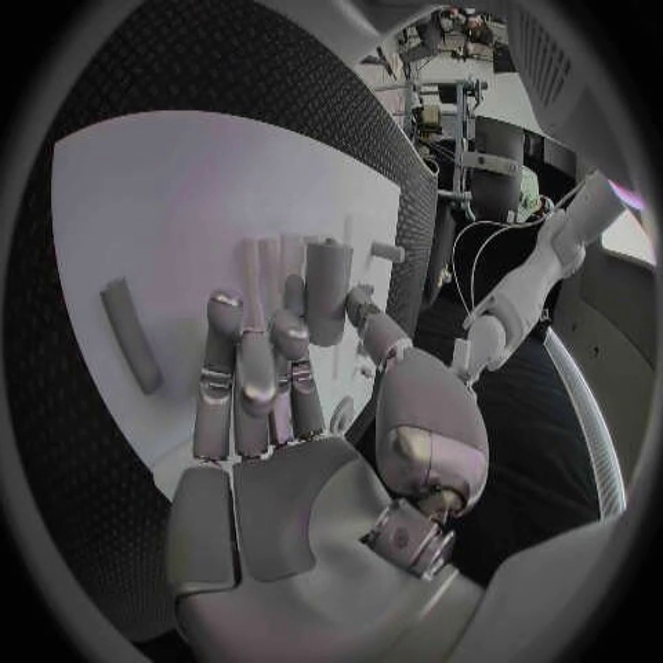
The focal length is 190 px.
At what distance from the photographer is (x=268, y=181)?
10.9cm

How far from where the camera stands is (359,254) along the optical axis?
0.216 m

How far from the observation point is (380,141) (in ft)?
0.648

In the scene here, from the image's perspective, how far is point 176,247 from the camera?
7.9 centimetres

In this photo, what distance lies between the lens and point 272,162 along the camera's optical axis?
106 millimetres

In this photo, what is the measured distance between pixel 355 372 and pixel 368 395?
129 millimetres

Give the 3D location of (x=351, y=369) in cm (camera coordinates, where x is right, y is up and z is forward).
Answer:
(4.1, -5.1, 29.6)

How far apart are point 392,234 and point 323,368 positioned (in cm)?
21.3

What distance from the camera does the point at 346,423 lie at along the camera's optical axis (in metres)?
0.315

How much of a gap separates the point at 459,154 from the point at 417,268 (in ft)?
2.907

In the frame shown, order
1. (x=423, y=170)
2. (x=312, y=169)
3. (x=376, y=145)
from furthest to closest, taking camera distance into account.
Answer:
(x=423, y=170) → (x=376, y=145) → (x=312, y=169)

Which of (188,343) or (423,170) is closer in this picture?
(188,343)

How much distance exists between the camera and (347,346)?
0.258 m

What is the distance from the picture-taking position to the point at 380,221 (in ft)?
0.793

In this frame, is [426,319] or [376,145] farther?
[426,319]

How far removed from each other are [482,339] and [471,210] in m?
1.065

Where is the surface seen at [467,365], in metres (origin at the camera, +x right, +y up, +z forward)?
(0.272, -0.054, 0.295)
